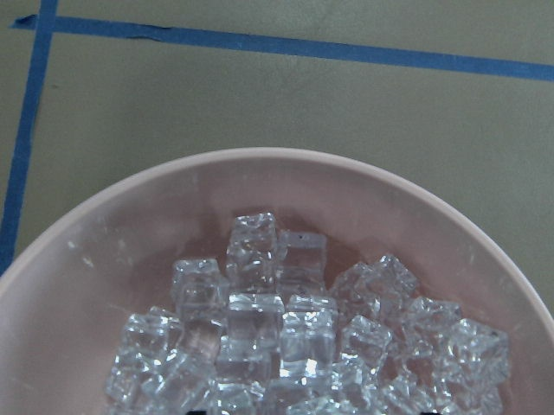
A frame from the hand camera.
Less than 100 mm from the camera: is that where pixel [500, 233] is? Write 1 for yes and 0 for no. 0
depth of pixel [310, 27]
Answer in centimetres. Estimated at 24.0 cm.
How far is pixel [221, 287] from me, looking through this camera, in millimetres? Roughly 186 mm.
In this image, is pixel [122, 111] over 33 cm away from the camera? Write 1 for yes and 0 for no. 0
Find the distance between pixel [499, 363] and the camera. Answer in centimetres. It's 14.7 cm away.
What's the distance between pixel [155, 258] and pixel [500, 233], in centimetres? It's about 19.1 cm.
